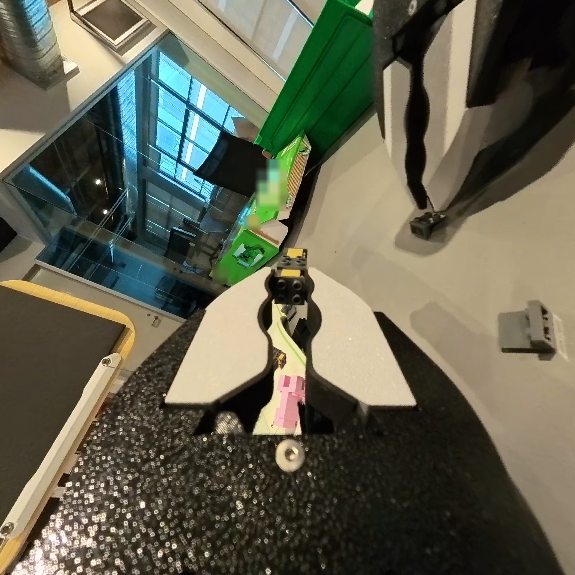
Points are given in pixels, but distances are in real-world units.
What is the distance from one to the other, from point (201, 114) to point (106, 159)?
5.880 ft

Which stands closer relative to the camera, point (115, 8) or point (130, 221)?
point (115, 8)

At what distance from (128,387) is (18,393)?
429 millimetres

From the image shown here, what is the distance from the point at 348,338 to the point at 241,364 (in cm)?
3.6

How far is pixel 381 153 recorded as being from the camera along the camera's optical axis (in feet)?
0.915

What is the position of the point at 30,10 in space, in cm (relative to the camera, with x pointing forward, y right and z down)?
(191.1, -203.5, -219.9)

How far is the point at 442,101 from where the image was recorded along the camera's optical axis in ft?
0.406

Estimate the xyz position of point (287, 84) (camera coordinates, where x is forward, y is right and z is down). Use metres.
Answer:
(0.390, 0.000, -0.328)

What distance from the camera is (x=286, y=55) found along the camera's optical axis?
11.231 ft

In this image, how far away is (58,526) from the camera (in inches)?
1.70

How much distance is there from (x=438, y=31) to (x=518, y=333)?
14.5cm

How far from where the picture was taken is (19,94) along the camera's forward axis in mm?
2196

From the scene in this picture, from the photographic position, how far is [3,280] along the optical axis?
9.139ft

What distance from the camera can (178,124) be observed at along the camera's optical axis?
4463 millimetres

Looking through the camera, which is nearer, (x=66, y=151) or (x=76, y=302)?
(x=76, y=302)

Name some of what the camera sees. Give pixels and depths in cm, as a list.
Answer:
- green lego box (249, 249): 46.2 cm

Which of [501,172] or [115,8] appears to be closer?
[501,172]

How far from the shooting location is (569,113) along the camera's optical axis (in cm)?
12.3
